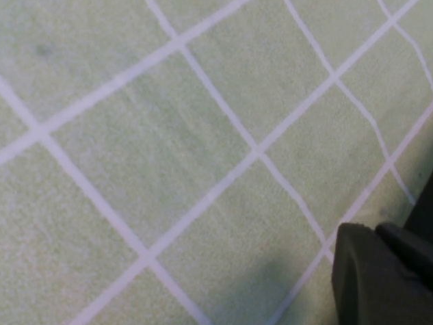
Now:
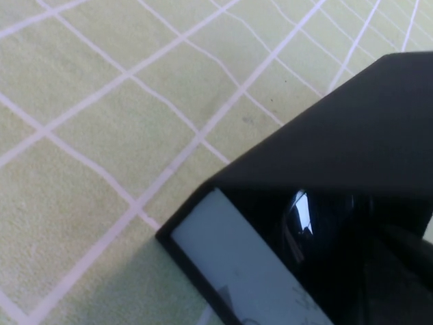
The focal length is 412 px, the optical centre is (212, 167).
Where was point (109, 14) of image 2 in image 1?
[254, 40]
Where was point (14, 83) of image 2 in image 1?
[119, 177]
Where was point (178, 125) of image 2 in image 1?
[305, 233]
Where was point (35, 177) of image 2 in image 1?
out of view
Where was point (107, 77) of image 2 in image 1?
[233, 158]
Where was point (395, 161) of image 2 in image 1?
out of view
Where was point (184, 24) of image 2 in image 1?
[343, 53]
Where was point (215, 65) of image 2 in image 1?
[367, 125]
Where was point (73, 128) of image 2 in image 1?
[181, 249]
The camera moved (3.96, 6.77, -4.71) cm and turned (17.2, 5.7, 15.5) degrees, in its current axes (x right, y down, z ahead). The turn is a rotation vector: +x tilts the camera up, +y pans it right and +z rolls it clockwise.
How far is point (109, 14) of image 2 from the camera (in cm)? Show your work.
Same point in image 1: (254, 40)
Lens distortion: small
Without the rotation = (254, 40) rotated by (-17.2, -5.7, -15.5) degrees = (195, 165)
Shift in y = 165 - 14 = 151 px
Pixels from centre = 165 - 167 = -2 px
Depth = (focal length * move down - pixels from centre * move ahead) / shift = (412 * 6.77 - (-2) * (-4.71)) / 151 = (2789.24 - 9.42) / 151 = 2779.82 / 151 = 18.4 cm
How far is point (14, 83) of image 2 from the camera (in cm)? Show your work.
Same point in image 1: (119, 177)
Lens distortion: small
Without the rotation = (119, 177) rotated by (-17.2, -5.7, -15.5) degrees = (92, 340)
Shift in y = 340 - 83 = 257 px
Pixels from centre = 340 - 167 = 173 px
Depth = (focal length * move down - pixels from centre * move ahead) / shift = (412 * 6.77 - 173 * (-4.71)) / 257 = (2789.24 - (-814.83)) / 257 = 3604.07 / 257 = 14.0 cm
